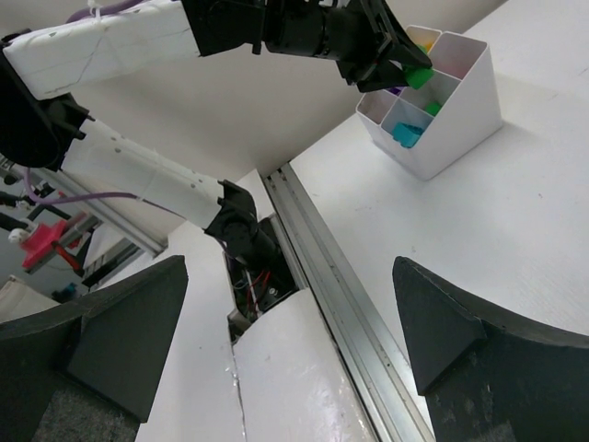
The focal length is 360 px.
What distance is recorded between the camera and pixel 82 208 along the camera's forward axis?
74.3 centimetres

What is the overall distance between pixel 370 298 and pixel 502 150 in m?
0.28

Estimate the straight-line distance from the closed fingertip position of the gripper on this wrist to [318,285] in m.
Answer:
0.40

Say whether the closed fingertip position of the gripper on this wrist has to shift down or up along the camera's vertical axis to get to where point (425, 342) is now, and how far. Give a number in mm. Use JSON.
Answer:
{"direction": "down", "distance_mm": 18}

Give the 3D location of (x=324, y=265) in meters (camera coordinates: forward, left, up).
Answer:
(0.553, -0.033, -0.072)

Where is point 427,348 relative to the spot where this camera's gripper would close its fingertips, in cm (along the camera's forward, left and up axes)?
(-4.2, -4.3, -2.0)

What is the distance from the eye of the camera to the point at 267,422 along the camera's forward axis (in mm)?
434

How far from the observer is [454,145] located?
0.51 metres

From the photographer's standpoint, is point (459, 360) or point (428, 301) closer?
point (459, 360)

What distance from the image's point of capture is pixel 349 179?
646 millimetres

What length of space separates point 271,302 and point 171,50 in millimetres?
360

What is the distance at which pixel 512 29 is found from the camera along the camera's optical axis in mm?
659

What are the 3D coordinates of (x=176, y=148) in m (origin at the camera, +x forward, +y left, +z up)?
(0.764, 0.268, 0.148)

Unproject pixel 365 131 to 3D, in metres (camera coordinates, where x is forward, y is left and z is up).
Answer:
(0.713, -0.125, 0.172)

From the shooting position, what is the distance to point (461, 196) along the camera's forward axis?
1.604 ft

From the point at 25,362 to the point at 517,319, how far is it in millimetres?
102

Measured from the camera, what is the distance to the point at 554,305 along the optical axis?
0.35 meters

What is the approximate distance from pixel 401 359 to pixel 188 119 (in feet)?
1.98

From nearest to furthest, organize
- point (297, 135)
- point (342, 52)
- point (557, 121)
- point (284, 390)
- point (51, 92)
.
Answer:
point (51, 92)
point (342, 52)
point (284, 390)
point (557, 121)
point (297, 135)

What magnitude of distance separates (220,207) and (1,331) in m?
0.43

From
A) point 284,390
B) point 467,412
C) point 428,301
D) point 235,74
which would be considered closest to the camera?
point 467,412

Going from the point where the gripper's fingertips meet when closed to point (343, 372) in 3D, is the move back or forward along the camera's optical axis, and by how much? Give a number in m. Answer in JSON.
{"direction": "forward", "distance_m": 0.270}

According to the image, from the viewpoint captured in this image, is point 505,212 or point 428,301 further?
point 505,212

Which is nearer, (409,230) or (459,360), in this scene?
(459,360)

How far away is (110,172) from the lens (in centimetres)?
42.8

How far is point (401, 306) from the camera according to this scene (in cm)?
13.6

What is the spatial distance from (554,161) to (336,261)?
31.2cm
